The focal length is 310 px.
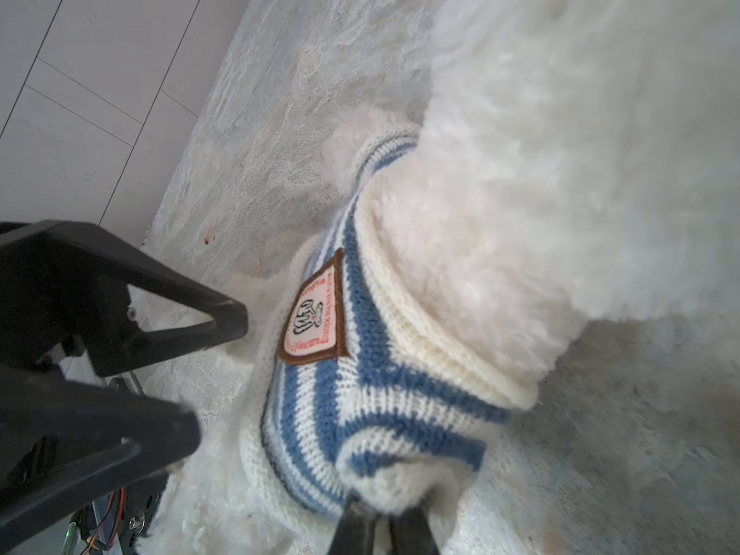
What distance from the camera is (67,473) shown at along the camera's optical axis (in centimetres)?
8.4

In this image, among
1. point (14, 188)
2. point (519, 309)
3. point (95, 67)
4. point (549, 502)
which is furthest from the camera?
point (95, 67)

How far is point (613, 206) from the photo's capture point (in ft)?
0.177

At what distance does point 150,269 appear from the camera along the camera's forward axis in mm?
131

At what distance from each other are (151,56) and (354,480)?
662 mm

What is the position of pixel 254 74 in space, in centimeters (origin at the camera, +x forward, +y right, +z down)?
(43.2, -15.2, -24.9)

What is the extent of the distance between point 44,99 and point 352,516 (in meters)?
0.644

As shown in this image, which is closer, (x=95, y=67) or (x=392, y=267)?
(x=392, y=267)

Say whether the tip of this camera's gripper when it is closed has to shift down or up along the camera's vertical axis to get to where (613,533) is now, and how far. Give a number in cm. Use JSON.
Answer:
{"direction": "down", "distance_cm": 3.4}

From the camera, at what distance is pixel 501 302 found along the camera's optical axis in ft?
0.246

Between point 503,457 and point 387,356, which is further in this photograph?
point 503,457

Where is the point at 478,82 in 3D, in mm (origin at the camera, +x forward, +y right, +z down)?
(70, 24, -39)

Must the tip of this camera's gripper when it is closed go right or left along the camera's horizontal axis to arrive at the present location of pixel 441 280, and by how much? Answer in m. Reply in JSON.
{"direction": "right", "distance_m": 0.018}

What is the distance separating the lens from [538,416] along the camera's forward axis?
0.136 meters

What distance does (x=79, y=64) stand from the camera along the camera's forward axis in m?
0.465

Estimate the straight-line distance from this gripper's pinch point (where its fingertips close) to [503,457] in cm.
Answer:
8.1

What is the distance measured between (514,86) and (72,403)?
0.120 metres

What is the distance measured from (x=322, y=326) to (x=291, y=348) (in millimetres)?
16

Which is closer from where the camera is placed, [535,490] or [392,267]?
[392,267]

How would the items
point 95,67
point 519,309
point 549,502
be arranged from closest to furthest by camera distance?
point 519,309 < point 549,502 < point 95,67

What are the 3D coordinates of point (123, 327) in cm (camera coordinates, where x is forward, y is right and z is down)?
(14.6, -11.4, 2.2)

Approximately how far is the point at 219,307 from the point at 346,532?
104 millimetres

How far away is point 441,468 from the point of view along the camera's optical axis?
7.3 cm

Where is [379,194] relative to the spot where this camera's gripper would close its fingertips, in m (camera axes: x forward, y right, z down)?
(0.011, 0.002, -0.081)

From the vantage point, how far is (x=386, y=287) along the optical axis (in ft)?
0.276

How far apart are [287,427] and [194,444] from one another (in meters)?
0.027

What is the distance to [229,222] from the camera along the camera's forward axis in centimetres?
35.6
